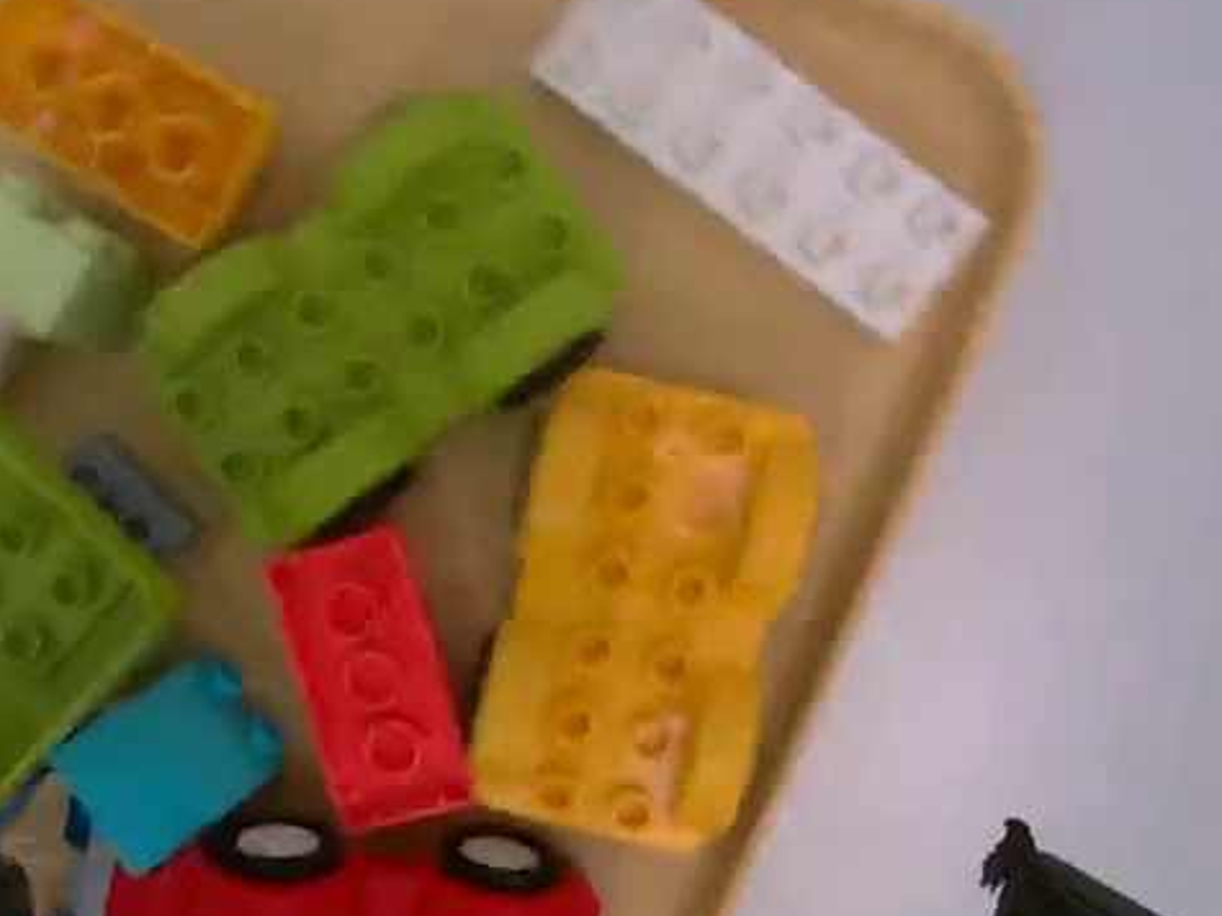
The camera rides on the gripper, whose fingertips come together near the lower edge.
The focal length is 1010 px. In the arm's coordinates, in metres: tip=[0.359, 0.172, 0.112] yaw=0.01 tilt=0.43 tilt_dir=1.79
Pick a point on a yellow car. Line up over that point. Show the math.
Yellow car: at (641, 605)
Spot straight below the gripper: (566, 693)
Offset right in the picture ≈ 0.016 m
Offset up in the picture ≈ 0.018 m
Picture right, in the arm's axes = (cos(yaw), sin(yaw)) = (cos(0.01), sin(0.01)) = (1.000, 0.010)
Picture up, in the arm's axes = (-sin(yaw), cos(yaw)) = (-0.010, 1.000)
Move = offset right × picture right + offset up × picture up = 0.016 × (1.000, 0.010) + 0.018 × (-0.010, 1.000) = (0.016, 0.018) m
Goal = tip + move = (0.359, 0.172) + (0.016, 0.018) = (0.375, 0.190) m
Length of the move = √(0.016² + 0.018²) = 0.024 m
Lined up already (within 0.02 m)? 0.024 ≥ 0.02, so no
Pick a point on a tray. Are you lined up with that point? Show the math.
Tray: at (438, 1)
Spot straight below the gripper: (566, 693)
Offset right in the picture ≈ -0.027 m
Offset up in the picture ≈ 0.150 m
Picture right, in the arm's axes = (cos(yaw), sin(yaw)) = (cos(0.01), sin(0.01)) = (1.000, 0.010)
Picture up, in the arm's axes = (-sin(yaw), cos(yaw)) = (-0.010, 1.000)
Move = offset right × picture right + offset up × picture up = -0.027 × (1.000, 0.010) + 0.150 × (-0.010, 1.000) = (-0.029, 0.150) m
Goal = tip + move = (0.359, 0.172) + (-0.029, 0.150) = (0.330, 0.322) m
Length of the move = √((-0.029)² + 0.150²) = 0.153 m
Lined up (within 0.02 m)? 0.153 ≥ 0.02, so no
